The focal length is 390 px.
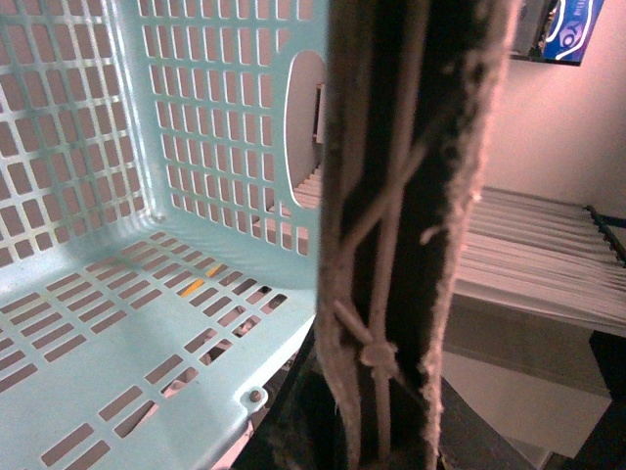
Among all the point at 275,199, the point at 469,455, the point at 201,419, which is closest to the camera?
the point at 469,455

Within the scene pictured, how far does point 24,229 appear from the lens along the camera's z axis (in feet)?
0.900

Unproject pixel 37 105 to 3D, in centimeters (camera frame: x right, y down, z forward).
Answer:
(-18.6, -9.1, 26.1)

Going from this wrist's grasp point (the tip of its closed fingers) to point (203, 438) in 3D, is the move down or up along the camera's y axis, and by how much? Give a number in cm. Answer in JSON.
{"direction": "down", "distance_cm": 7.6}

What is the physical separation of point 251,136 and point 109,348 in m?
0.171

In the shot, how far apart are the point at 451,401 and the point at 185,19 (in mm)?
297

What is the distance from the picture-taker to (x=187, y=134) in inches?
12.28

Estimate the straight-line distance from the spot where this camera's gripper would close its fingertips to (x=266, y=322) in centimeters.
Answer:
16.3

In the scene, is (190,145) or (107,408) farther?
(190,145)

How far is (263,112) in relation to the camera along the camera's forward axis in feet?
0.871

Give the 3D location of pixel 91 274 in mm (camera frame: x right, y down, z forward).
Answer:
(-175, 27, 306)

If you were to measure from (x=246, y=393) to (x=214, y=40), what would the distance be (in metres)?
0.230

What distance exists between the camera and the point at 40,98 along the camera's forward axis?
261mm

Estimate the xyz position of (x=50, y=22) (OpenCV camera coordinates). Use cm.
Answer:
(-17.1, -14.2, 25.3)

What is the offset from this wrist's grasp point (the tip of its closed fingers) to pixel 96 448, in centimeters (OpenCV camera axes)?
(-11.5, 8.3, 8.6)

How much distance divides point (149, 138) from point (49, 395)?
205mm

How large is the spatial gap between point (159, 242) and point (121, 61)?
0.146 meters

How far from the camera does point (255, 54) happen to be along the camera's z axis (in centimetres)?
25.6

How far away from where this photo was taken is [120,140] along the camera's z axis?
1.030ft

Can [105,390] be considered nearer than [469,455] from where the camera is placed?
No

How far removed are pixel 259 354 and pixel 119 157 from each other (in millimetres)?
206

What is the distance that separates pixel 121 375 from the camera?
0.224 meters

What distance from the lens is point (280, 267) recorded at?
308mm

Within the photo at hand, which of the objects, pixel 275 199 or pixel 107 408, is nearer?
pixel 107 408

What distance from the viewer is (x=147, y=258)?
327 millimetres

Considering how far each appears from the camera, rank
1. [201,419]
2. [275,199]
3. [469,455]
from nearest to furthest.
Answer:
[469,455], [201,419], [275,199]

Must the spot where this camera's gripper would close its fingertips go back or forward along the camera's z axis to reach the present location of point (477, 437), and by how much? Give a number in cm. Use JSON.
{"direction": "back", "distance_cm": 4.3}
